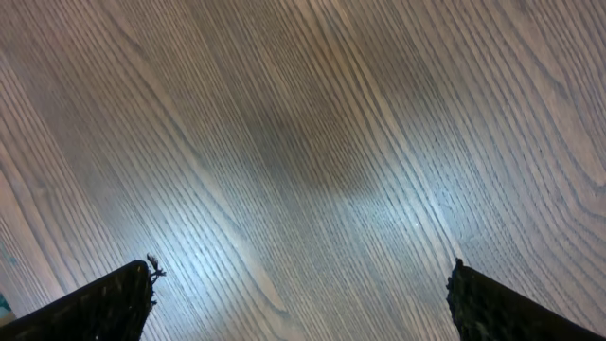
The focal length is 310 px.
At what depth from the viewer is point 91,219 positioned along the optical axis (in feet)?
0.97

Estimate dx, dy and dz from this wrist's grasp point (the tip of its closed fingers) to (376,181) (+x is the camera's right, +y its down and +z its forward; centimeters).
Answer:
(6.2, -2.5, 16.5)

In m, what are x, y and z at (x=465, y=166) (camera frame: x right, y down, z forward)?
(0.132, -0.004, 0.251)

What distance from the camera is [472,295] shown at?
8.3 cm

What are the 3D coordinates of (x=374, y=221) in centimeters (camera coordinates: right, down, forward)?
(6.0, 4.3, 26.5)

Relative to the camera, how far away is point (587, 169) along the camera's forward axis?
0.792 ft

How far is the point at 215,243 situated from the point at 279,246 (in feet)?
0.20

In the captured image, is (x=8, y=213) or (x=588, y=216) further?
(x=8, y=213)

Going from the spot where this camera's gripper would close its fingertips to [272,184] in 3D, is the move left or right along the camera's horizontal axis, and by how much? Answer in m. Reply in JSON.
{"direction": "left", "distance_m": 0.027}

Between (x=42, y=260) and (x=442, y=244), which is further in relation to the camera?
(x=42, y=260)

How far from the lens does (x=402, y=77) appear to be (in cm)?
24.8

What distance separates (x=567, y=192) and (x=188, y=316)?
0.35m

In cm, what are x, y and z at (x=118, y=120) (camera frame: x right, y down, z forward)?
(-17.0, -4.6, 28.0)

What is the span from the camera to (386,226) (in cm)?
26.4

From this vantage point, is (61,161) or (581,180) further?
(61,161)

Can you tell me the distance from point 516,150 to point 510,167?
1.4 centimetres

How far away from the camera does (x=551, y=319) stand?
0.06 metres

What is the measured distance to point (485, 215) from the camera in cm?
25.4

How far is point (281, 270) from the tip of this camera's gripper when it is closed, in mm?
194

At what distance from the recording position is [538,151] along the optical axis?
0.24 meters

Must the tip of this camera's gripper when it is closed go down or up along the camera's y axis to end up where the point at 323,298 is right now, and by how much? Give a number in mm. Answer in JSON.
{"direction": "down", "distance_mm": 82}

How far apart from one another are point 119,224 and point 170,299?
0.09 meters

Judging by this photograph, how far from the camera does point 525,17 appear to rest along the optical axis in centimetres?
23.3

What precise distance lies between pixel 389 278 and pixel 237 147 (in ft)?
0.58

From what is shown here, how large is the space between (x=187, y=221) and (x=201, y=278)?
2.24 inches
